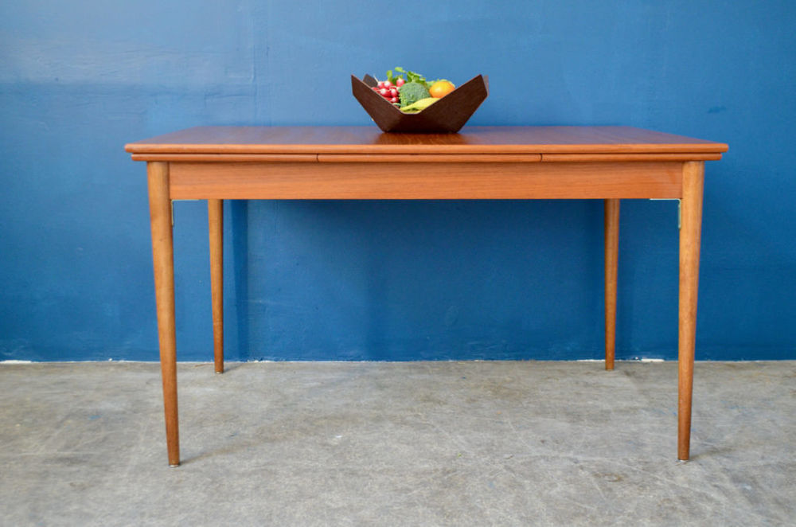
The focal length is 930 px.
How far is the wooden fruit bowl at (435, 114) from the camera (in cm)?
241.6
